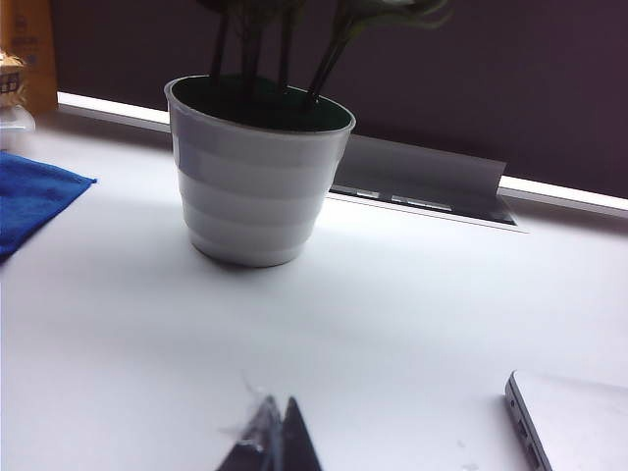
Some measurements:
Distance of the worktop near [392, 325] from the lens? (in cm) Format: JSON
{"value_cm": 36.1}
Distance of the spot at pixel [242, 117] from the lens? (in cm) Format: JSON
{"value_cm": 38.6}
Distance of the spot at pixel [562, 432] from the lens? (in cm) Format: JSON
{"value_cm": 26.9}
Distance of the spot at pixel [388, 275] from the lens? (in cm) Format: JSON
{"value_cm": 42.6}
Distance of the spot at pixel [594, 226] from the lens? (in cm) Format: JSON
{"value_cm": 64.3}
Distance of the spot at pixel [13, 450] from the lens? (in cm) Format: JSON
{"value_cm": 22.0}
